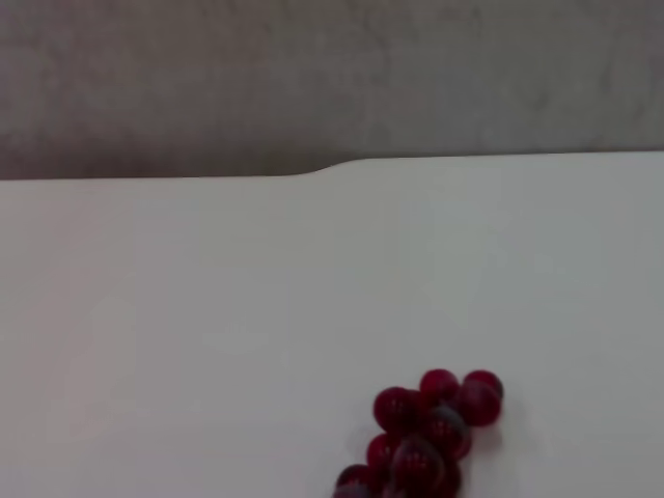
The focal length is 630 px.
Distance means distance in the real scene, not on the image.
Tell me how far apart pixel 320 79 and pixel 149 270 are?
18.0 centimetres

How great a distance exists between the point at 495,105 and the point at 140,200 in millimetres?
263

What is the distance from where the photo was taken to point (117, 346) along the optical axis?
1.117 feet

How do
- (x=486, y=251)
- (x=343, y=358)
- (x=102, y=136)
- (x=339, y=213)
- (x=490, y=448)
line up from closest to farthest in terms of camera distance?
(x=490, y=448)
(x=343, y=358)
(x=486, y=251)
(x=339, y=213)
(x=102, y=136)

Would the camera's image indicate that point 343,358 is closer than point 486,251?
Yes

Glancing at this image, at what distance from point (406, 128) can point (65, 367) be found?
27.7cm

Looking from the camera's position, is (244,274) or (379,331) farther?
(244,274)

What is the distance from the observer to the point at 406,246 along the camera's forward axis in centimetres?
39.2

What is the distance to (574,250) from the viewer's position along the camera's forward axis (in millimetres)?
376

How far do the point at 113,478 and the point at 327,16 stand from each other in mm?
309

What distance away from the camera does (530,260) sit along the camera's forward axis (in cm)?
37.2

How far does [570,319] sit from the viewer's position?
1.089 feet

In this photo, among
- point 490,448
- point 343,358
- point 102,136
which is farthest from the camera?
point 102,136

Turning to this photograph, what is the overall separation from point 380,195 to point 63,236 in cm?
21.8

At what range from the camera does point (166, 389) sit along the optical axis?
12.33 inches

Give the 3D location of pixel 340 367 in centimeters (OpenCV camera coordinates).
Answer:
(0.1, 5.9, 31.6)

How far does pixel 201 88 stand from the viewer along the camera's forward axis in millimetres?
467

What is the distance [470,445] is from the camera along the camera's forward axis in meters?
0.264

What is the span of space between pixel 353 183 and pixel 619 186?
180mm

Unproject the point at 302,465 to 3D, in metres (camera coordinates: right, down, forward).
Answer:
(-0.016, 0.093, 0.273)

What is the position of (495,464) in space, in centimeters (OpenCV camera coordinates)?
(6.6, 9.0, 26.7)

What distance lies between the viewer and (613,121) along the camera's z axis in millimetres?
436

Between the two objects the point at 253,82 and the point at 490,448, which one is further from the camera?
the point at 253,82
